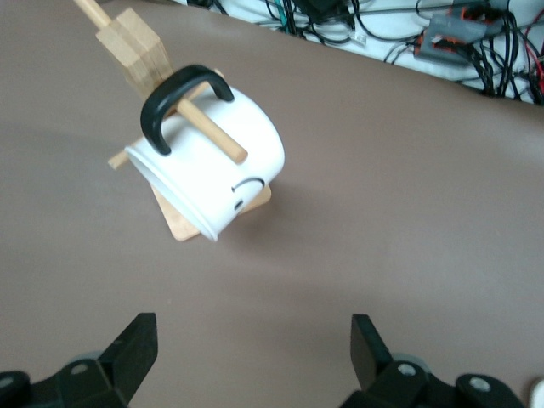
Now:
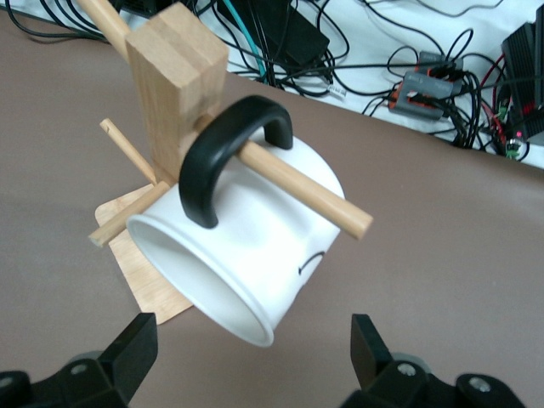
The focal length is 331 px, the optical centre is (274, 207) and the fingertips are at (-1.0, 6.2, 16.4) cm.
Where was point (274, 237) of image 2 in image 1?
[210, 163]
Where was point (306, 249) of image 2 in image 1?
[238, 174]
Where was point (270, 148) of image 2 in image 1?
[212, 101]
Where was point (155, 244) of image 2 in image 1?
[144, 169]
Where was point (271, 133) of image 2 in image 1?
[215, 90]
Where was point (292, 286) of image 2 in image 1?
[228, 202]
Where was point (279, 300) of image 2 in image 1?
[219, 212]
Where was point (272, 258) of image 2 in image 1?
[208, 178]
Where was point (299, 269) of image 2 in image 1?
[232, 188]
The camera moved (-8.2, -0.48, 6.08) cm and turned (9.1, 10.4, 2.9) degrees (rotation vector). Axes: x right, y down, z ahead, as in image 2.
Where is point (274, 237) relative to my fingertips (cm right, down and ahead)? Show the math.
Same point in image 1: (210, 163)
Lens distortion: small
Without the rotation = (210, 163) rotated by (-9.1, -10.4, -2.9) degrees = (144, 220)
Disparity in x = 144 - 274 = -130 px
Pixels from centre = 144 - 274 = -130 px
Depth = (focal length * move right - pixels from centre * move ahead) / disparity = (331 * (-8.2) - (-130) * 6.08) / (-130) = (-2714.2 - (-790.4)) / (-130) = -1923.8 / (-130) = 14.8 cm
Right of the camera = (x - centre x) * depth / focal length = (274 - 274) * 14.8 / 331 = 0.0 cm
Down from the camera = (y - centre y) * depth / focal length = (237 - 207) * 14.8 / 331 = 1.3 cm
Offset = (right, down, depth) - fingertips = (0.0, 1.3, 14.8) - (-1.0, 6.2, 16.4) = (1.0, -4.9, -1.6) cm
Between the fingers? no
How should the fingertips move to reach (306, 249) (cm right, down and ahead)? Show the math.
Same point in image 1: (238, 174)
Lens distortion: small
Without the rotation = (238, 174) rotated by (-9.1, -10.4, -2.9) degrees = (175, 230)
Disparity in x = 175 - 306 = -131 px
Pixels from centre = 175 - 274 = -99 px
Depth = (focal length * move right - pixels from centre * move ahead) / disparity = (331 * (-8.2) - (-99) * 6.08) / (-131) = (-2714.2 - (-601.92)) / (-131) = -2112.28 / (-131) = 16.1 cm
Right of the camera = (x - centre x) * depth / focal length = (306 - 274) * 16.1 / 331 = 1.6 cm
Down from the camera = (y - centre y) * depth / focal length = (249 - 207) * 16.1 / 331 = 2.0 cm
Offset = (right, down, depth) - fingertips = (1.6, 2.0, 16.1) - (-1.0, 6.2, 16.4) = (2.6, -4.2, -0.3) cm
Between the fingers? no
